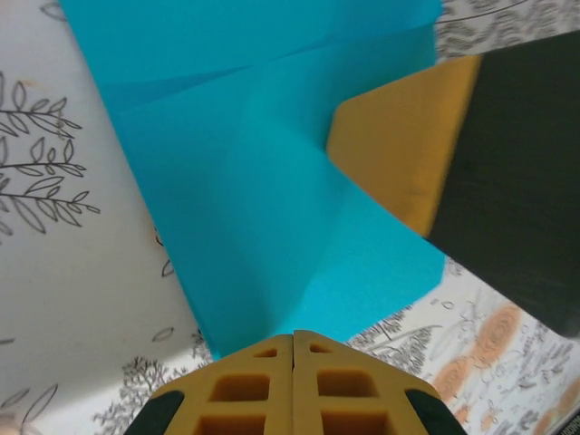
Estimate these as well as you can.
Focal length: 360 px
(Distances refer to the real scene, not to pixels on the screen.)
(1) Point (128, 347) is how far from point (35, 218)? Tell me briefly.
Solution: My estimate is 3.9 cm.
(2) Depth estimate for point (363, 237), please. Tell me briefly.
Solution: 11.9 cm or so.
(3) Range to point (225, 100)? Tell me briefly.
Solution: About 8.3 cm from the camera.
